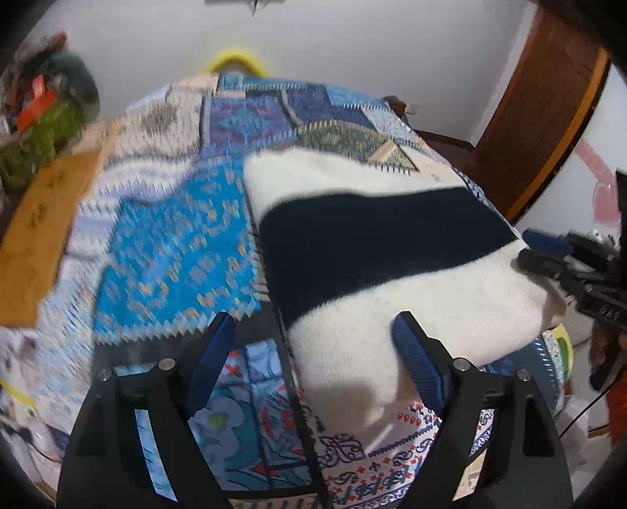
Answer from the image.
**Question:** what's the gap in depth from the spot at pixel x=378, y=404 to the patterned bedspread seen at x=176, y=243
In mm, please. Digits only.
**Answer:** 138

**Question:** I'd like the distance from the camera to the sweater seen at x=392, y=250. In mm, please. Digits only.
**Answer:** 152

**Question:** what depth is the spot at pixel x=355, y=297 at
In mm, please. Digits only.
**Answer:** 129

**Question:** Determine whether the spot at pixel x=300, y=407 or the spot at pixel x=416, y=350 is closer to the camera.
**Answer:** spot at pixel x=416, y=350

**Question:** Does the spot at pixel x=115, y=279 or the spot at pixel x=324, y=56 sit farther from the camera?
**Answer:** spot at pixel x=324, y=56

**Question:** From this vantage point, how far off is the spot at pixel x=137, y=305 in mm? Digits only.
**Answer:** 187

